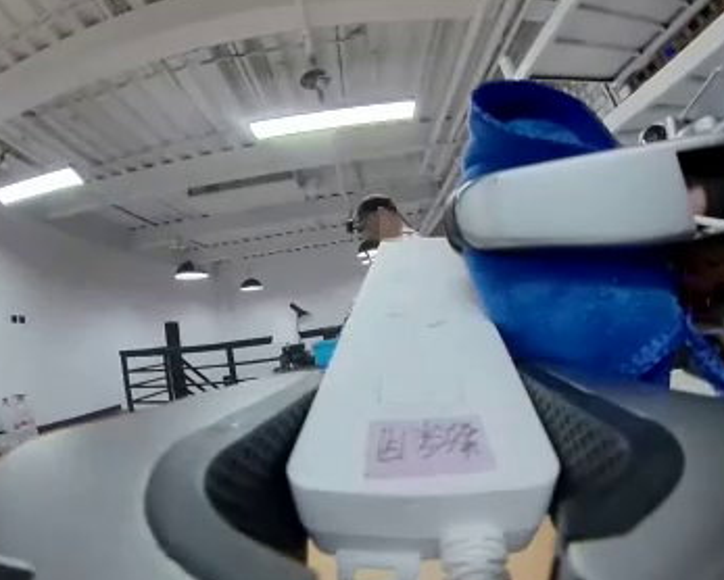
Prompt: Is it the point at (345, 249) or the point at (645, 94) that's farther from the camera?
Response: point at (345, 249)

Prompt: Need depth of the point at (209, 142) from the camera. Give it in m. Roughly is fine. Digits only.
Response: 2.8

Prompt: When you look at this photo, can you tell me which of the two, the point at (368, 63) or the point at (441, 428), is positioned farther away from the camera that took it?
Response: point at (368, 63)

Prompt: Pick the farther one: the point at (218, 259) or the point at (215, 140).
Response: point at (218, 259)

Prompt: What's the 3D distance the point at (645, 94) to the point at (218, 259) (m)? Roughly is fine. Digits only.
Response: 5.0

